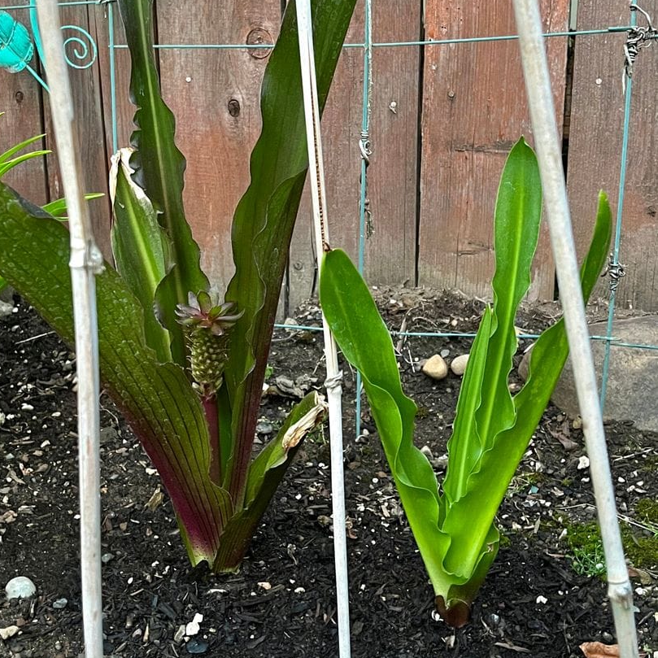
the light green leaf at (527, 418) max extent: 31.1 cm
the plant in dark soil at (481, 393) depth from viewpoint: 107.2 cm
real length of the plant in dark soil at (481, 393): 38.8 cm
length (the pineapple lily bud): 8.4 cm
